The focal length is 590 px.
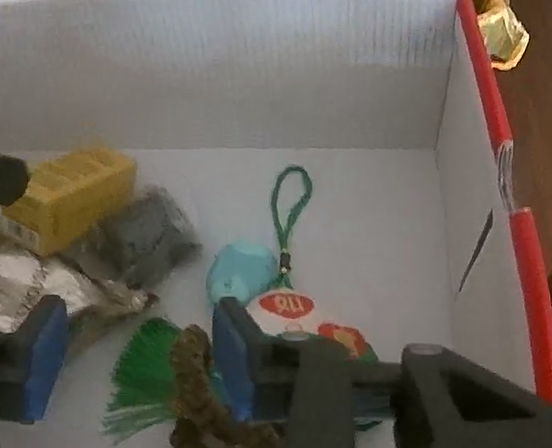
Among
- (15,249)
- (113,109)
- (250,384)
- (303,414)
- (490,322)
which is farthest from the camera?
(113,109)

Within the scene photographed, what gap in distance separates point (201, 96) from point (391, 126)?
0.345ft

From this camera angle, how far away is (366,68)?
11.46 inches

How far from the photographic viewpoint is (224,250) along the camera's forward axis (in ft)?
0.92

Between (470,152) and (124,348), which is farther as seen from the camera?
(124,348)

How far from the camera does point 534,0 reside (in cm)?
166.7

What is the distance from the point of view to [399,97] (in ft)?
1.00

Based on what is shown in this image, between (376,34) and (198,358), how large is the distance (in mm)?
169

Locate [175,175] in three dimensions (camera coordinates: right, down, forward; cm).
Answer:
(-5.7, -2.7, 33.3)

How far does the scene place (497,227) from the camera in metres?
0.20

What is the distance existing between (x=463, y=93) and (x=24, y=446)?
25.5 centimetres

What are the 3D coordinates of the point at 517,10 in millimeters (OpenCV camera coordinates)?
(772, -620, 1643)

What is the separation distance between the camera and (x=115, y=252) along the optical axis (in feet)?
0.91

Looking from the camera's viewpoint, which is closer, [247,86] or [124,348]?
[124,348]

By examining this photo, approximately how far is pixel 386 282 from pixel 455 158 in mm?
68

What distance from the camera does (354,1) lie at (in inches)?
10.22

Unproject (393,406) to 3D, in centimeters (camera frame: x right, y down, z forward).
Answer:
(2.0, 3.0, 9.4)

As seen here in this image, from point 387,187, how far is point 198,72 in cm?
11.9

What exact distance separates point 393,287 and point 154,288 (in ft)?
0.39

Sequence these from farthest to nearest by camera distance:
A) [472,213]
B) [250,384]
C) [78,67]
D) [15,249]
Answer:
1. [78,67]
2. [15,249]
3. [472,213]
4. [250,384]

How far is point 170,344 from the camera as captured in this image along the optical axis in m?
0.27

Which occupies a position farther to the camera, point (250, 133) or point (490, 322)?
point (250, 133)

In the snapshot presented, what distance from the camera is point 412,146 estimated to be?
33.1 cm
